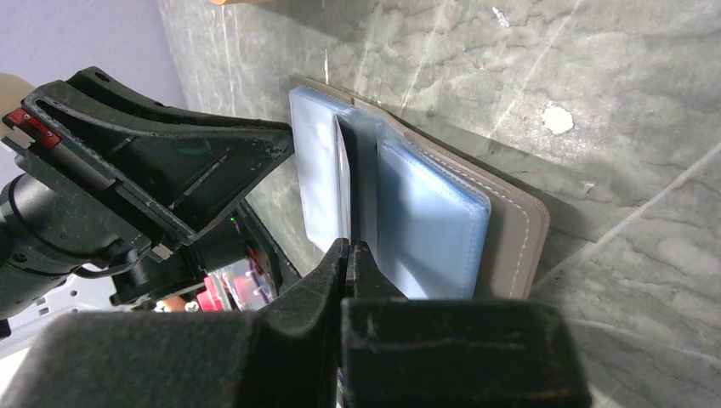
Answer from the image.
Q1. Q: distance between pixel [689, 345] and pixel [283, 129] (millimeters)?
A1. About 199 millimeters

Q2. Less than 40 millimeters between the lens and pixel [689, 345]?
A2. No

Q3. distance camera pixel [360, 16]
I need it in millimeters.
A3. About 142 millimeters

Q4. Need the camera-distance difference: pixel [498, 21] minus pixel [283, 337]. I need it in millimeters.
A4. About 51 millimeters

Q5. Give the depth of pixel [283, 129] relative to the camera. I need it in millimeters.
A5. About 220 millimeters

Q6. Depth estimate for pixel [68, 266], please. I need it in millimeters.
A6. About 213 millimeters

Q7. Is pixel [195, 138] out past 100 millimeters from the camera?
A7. Yes

